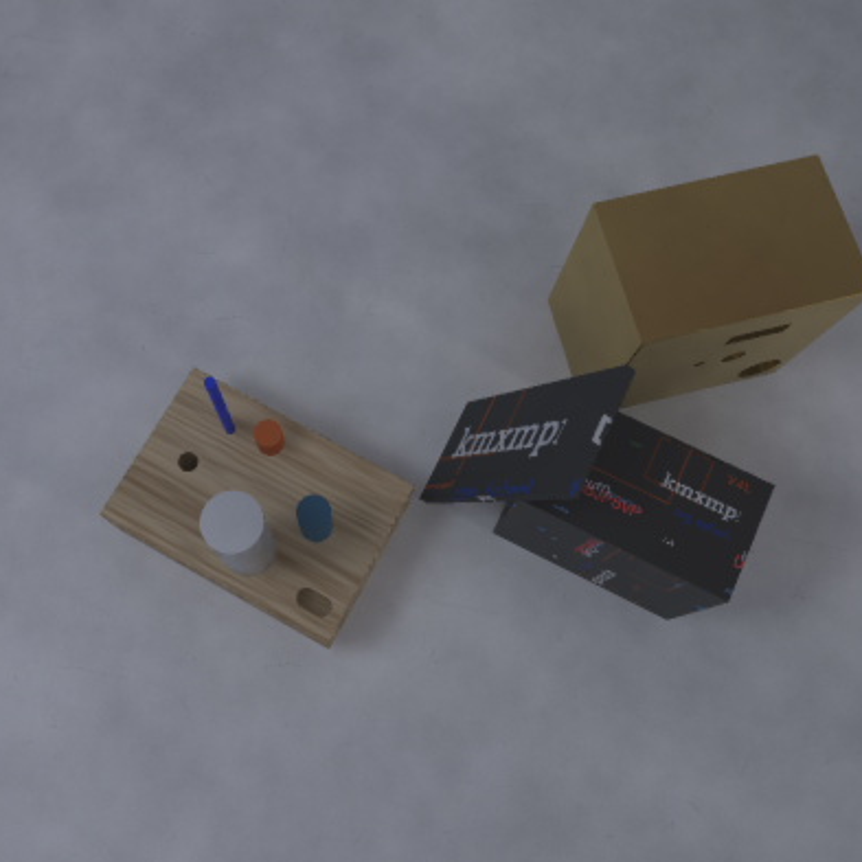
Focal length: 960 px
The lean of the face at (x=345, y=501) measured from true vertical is 90 degrees.
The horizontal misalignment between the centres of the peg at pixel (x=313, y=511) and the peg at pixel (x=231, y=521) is 29 mm.
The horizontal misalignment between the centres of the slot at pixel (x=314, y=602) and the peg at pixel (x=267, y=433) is 70 mm.
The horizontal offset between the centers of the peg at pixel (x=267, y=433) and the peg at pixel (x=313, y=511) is 41 mm.
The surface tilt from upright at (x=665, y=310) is 90 degrees.
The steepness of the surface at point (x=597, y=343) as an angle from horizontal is 90 degrees.
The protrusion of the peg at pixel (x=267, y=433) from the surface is 15 mm.
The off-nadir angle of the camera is 17 degrees.
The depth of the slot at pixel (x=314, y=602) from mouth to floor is 8 mm.
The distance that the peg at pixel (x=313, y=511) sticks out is 31 mm.
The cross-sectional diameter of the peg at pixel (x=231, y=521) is 23 mm.
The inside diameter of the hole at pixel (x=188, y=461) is 9 mm.
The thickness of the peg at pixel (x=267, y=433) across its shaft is 12 mm.
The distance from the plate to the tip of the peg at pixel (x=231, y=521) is 61 mm.
